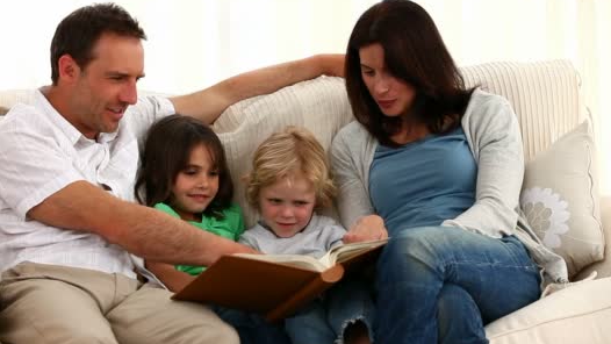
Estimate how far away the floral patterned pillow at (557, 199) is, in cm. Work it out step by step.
Opposite edges: (553, 142), (570, 278)
True span ≈ 33.4 cm
Span in pixels = √((570 - 553)² + (278 - 142)²) = 137 px
Focal length ≈ 2180 px
Depth = focal length × true span / span in pixels = 2180 × 33.4 / 137 = 531.5 cm
